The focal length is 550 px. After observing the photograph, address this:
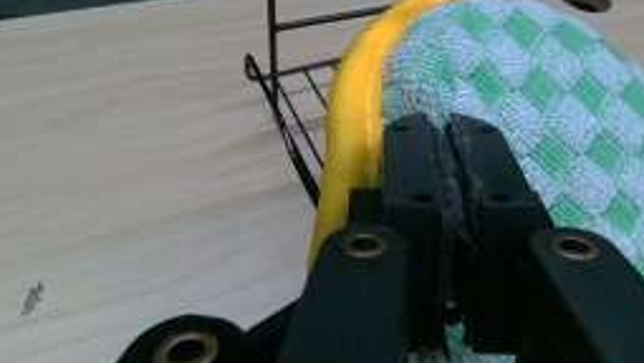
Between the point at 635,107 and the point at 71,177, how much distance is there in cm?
27.7

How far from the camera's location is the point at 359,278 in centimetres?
6.7

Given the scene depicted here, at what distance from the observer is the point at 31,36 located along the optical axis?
1.248 ft

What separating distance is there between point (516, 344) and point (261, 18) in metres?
0.36

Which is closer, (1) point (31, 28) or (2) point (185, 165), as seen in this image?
(2) point (185, 165)

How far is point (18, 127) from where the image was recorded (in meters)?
0.33

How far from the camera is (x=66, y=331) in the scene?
26.0 cm

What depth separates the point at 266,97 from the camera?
35.2 centimetres

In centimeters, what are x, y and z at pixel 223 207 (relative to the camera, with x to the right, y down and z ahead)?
(-5.1, 1.3, 30.2)

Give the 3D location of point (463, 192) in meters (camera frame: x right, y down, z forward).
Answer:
(0.023, 0.002, 0.087)

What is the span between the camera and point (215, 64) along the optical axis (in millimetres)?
371

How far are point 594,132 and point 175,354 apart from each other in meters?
0.12

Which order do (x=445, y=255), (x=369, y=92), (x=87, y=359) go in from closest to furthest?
(x=445, y=255) → (x=369, y=92) → (x=87, y=359)

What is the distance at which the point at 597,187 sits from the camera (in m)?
0.13

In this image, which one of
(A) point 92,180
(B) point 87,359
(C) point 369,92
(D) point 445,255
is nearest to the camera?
(D) point 445,255

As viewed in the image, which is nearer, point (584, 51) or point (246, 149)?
point (584, 51)

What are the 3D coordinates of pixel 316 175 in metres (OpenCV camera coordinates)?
(-0.002, -0.004, 0.317)

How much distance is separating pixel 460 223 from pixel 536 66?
0.249 feet

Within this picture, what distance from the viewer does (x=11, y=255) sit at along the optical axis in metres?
0.28

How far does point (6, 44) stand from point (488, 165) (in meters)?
0.38

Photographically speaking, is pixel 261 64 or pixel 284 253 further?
pixel 261 64

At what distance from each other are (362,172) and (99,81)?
0.29 metres

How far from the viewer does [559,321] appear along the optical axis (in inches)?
2.47
